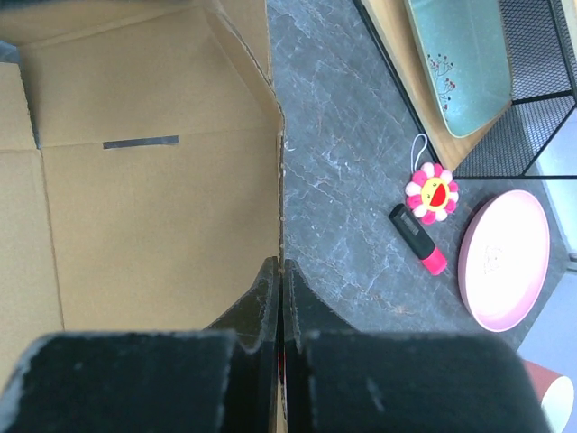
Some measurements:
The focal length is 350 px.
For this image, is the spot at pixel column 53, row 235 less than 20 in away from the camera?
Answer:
yes
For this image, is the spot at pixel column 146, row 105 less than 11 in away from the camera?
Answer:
yes
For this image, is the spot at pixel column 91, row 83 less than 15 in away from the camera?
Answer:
yes
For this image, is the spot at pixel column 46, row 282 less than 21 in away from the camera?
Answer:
yes
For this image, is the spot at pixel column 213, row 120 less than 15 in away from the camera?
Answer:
yes
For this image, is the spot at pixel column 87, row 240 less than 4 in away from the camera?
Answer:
no
